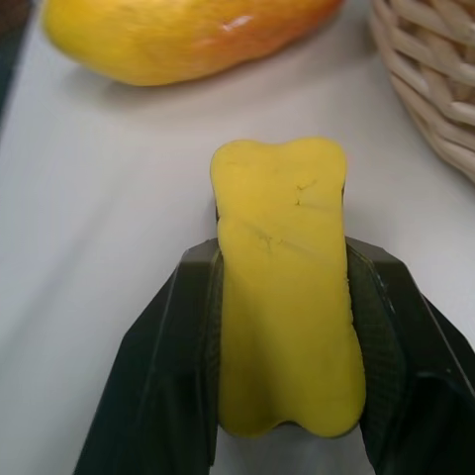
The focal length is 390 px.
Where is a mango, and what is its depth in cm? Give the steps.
Pixel: (137, 42)
Endpoints: (51, 42), (290, 42)
Size in the image = 290 − 51 = 239 px
Physical size ≈ 8.5 cm
Depth = focal length × physical size / size in the image = 390 × 8.5 / 239 = 13.9 cm
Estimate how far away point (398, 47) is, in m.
0.115
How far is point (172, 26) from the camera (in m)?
0.128
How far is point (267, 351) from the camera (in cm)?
7.5
